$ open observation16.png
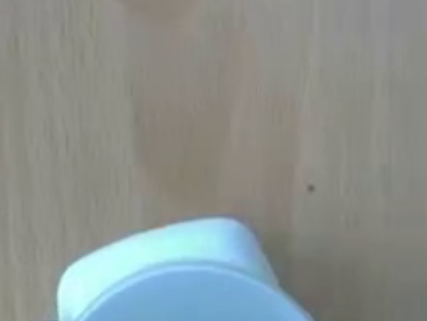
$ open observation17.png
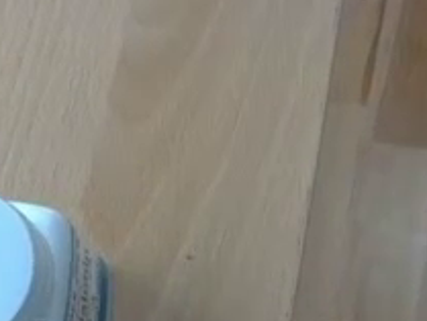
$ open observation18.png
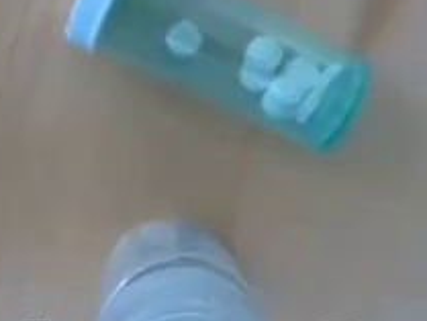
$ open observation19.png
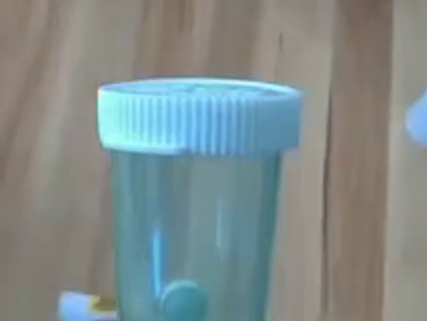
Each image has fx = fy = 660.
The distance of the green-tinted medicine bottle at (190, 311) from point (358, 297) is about 13.8 inches.
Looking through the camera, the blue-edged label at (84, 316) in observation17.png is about 7.3 inches away.
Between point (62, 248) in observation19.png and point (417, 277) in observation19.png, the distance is 9.0 inches.
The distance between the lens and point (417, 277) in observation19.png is 17.1 inches.
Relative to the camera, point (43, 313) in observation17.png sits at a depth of 6.0 inches.
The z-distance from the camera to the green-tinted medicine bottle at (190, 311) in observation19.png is 3.6 inches.
